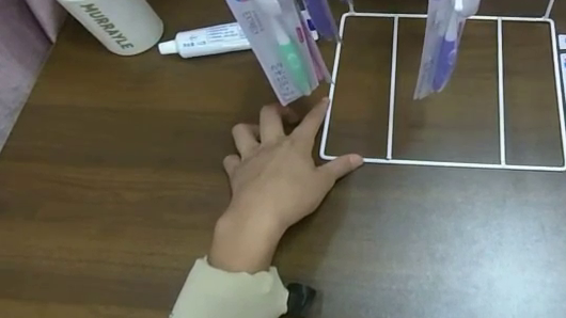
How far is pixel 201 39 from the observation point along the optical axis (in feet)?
2.03

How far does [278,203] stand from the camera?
0.45 metres

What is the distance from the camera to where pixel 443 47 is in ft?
1.25

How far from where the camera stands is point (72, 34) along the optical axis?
2.246ft

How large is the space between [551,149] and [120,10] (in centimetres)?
49.3

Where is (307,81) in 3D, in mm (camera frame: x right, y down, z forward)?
(21, -77, 467)

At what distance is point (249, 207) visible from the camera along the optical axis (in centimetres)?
44.4

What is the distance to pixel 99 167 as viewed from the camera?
0.61m

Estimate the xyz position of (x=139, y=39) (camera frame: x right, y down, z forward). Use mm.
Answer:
(-168, -158, 645)

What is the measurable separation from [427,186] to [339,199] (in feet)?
0.29

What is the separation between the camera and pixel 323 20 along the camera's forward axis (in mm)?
469

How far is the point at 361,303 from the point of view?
1.618ft

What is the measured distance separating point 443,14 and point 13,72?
1.677ft

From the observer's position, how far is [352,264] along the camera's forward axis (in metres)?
0.51

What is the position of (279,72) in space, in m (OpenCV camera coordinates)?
(-0.003, -0.080, 0.436)

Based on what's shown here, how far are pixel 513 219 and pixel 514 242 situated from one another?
0.02 metres
